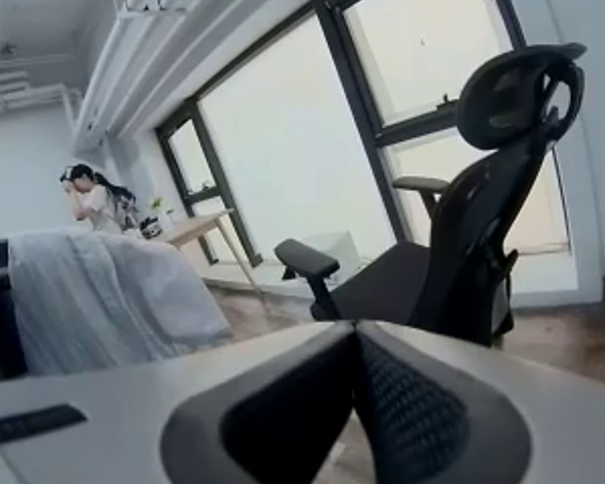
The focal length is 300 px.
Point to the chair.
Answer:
(482, 221)

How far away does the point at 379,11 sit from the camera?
1.231 meters

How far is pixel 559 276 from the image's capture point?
1.103 meters

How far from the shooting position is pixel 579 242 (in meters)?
0.905

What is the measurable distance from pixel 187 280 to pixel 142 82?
8.933 ft

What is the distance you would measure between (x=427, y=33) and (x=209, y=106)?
6.580 ft

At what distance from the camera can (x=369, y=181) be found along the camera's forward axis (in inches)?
69.93

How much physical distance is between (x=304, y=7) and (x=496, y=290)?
1741 mm

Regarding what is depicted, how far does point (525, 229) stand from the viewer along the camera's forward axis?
1.317m

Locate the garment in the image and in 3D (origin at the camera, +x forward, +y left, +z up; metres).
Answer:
[104, 298], at (0.266, 0.179, -0.057)

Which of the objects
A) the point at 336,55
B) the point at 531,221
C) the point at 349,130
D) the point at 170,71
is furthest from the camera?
the point at 170,71

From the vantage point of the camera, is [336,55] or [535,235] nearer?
[535,235]

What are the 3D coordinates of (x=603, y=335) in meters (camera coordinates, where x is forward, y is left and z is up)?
(0.826, -1.084, -0.421)

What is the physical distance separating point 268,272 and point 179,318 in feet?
8.172

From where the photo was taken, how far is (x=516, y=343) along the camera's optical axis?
3.512 feet

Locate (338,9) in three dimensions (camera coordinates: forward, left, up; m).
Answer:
(1.332, -0.161, 1.244)

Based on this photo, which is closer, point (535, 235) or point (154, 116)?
point (535, 235)

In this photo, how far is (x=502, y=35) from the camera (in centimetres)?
93.7

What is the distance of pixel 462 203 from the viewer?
368 mm
